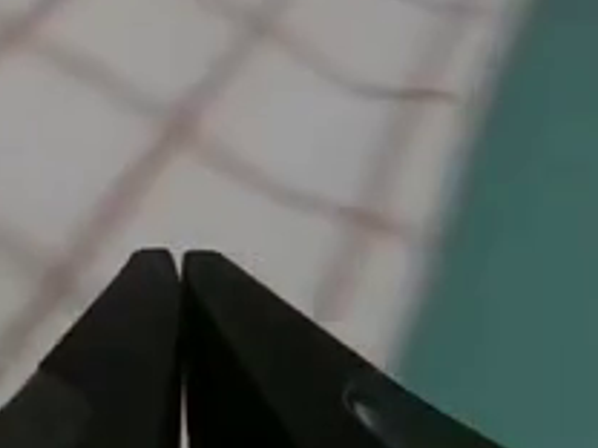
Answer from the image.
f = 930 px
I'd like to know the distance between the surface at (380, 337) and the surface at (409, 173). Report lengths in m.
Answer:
roughly 0.064 metres
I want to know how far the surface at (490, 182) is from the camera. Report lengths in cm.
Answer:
roughly 31.2 centimetres
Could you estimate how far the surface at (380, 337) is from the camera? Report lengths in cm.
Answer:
roughly 25.0 centimetres
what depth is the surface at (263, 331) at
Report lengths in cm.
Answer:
roughly 8.5 centimetres
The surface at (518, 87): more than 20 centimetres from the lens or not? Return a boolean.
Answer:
true
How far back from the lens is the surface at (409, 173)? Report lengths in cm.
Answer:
roughly 29.4 centimetres
